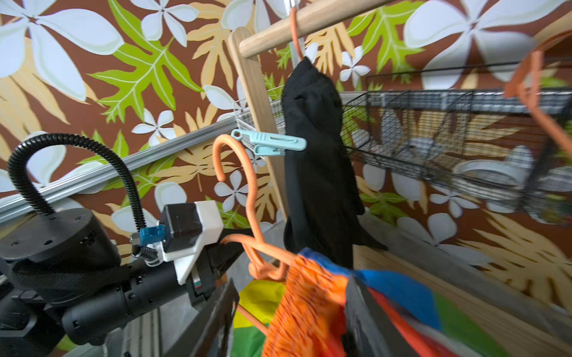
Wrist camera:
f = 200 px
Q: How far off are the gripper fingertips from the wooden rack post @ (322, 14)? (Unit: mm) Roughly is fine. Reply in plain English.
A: Close to 272 millimeters.
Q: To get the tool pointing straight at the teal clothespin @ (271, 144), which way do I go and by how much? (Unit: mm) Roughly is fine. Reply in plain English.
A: It needs 20 millimeters left and 24 millimeters up.
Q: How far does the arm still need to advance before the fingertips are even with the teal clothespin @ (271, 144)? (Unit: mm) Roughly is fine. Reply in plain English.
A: Still 138 millimeters.
